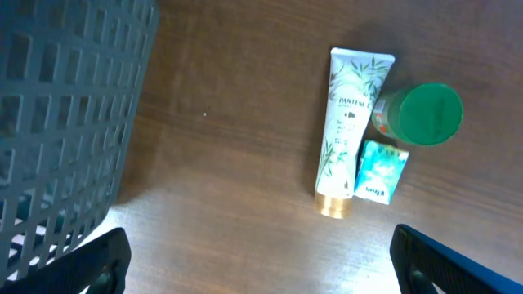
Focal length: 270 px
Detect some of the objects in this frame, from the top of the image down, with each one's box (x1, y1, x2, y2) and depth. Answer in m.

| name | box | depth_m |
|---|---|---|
| gray plastic basket | [0, 0, 159, 287] | 0.203 |
| white Pantene tube | [315, 47, 395, 218] | 0.323 |
| green cylindrical container | [371, 83, 463, 146] | 0.273 |
| blue small packet | [355, 140, 409, 205] | 0.336 |

